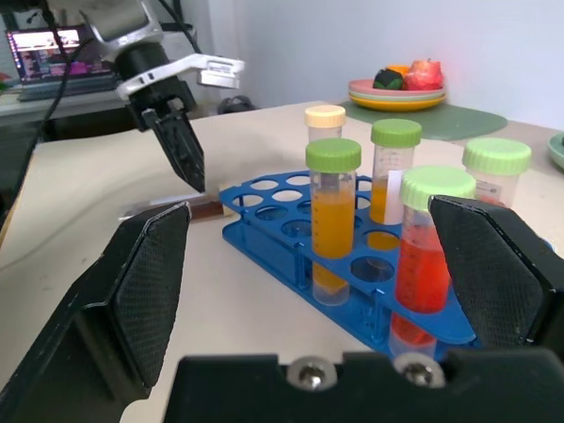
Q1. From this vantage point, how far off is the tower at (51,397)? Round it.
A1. I don't see any tower in this image.

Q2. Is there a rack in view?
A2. yes

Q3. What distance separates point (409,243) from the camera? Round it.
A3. 19 cm or so.

